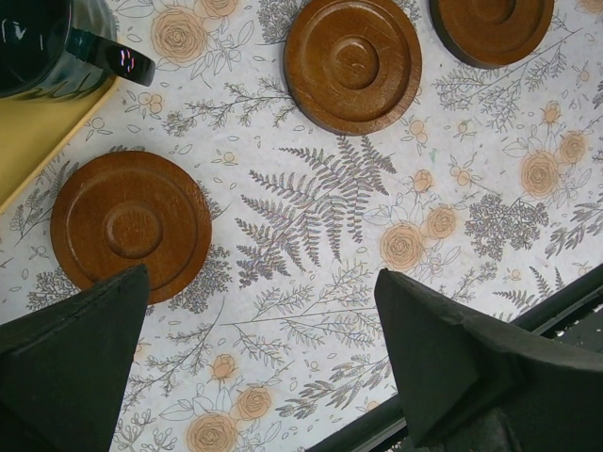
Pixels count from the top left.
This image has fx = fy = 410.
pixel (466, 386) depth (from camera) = 8.6 cm
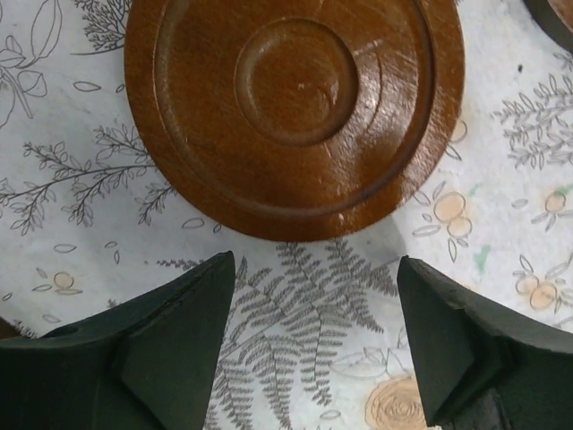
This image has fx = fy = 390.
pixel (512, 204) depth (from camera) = 14.4 cm
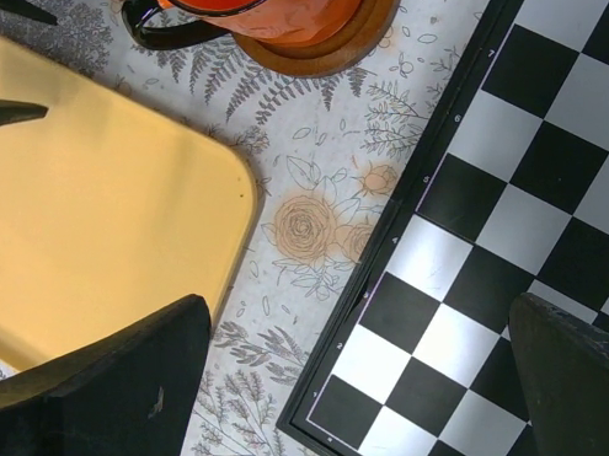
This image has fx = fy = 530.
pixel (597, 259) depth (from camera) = 25.1 cm
